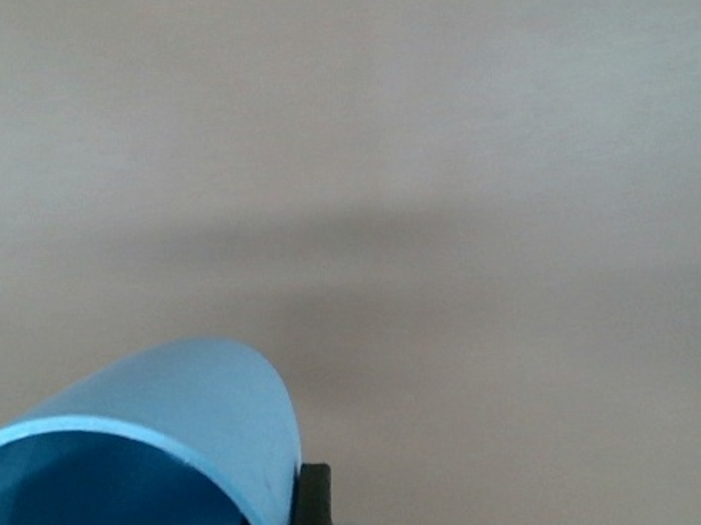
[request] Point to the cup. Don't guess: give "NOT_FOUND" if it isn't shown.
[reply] <122, 477>
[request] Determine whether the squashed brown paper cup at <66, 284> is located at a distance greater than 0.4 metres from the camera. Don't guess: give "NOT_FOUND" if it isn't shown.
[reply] NOT_FOUND
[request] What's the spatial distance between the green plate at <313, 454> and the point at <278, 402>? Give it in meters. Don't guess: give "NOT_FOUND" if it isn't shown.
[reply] NOT_FOUND
